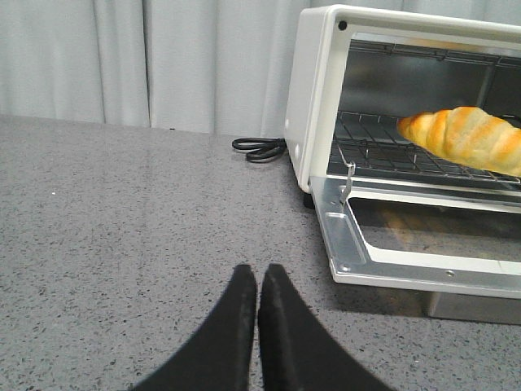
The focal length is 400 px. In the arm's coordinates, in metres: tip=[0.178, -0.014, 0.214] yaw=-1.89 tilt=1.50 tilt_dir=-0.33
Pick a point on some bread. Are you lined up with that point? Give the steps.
Bread: pixel (466, 136)
Going straight down, the gripper lands: below the image
Offset right in the image ≈ 0.198 m
Offset up in the image ≈ 0.265 m
Image right, in the arm's axes = (cos(yaw), sin(yaw)) = (cos(-1.89), sin(-1.89)) = (-0.314, -0.949)
Image up, in the arm's axes = (-sin(yaw), cos(yaw)) = (0.949, -0.314)
Move = offset right × image right + offset up × image up = 0.198 × (-0.314, -0.949) + 0.265 × (0.949, -0.314) = (0.189, -0.271) m
Target = tip + move = (0.178, -0.014) + (0.189, -0.271) = (0.367, -0.285) m
Length of the move = √(0.189² + (-0.271)²) = 0.330 m
Lined up (within 0.02 m)? 0.330 ≥ 0.02, so no
